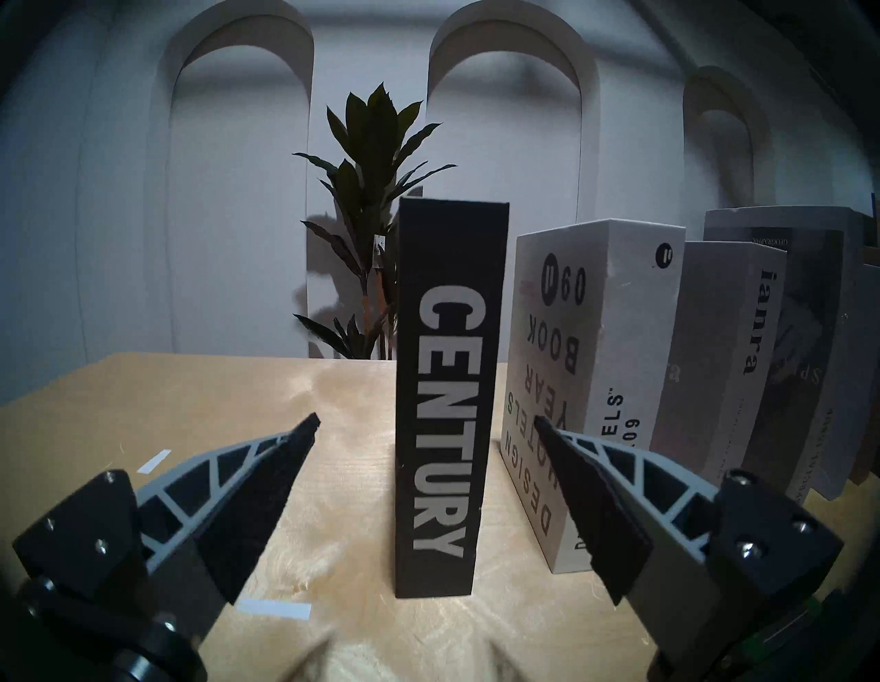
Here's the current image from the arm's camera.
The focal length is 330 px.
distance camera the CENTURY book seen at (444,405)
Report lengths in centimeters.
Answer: Approximately 15.6 centimeters.
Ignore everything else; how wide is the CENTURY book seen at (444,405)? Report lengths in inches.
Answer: Somewhere near 1.8 inches.
